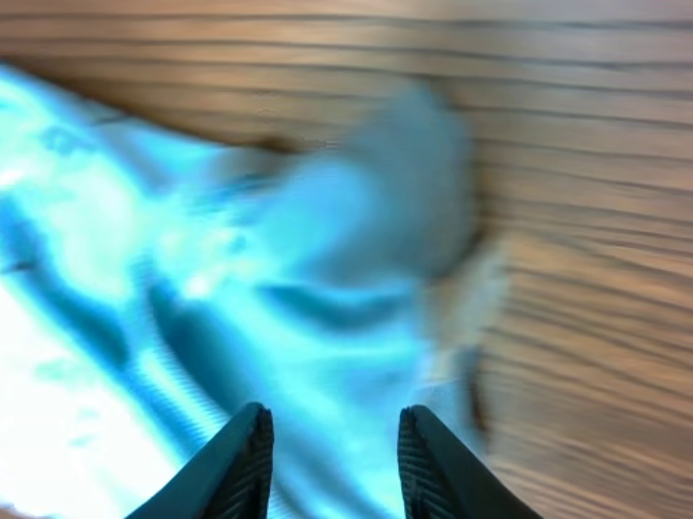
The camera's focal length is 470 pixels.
<question>Which object lies further away from the lens, the surface at column 423, row 470 or the surface at column 292, row 238?</question>
<answer>The surface at column 292, row 238.</answer>
<question>Which object lies further away from the lens, the surface at column 250, row 154 or the surface at column 602, row 136?</question>
<answer>The surface at column 250, row 154.</answer>
<question>What distance separates the surface at column 412, row 176 from the camera?</question>
<answer>I'd say 14.3 cm.</answer>
<question>Depth to the surface at column 510, row 154, please.</question>
<answer>It's roughly 13.8 cm from the lens.</answer>
<question>Report the depth value at the surface at column 607, row 195.</question>
<answer>Maybe 13.6 cm.</answer>
<question>How far apart are the surface at column 602, row 136 and the surface at column 250, row 154 in real space, point to point?</question>
<answer>It's about 10.6 cm.</answer>
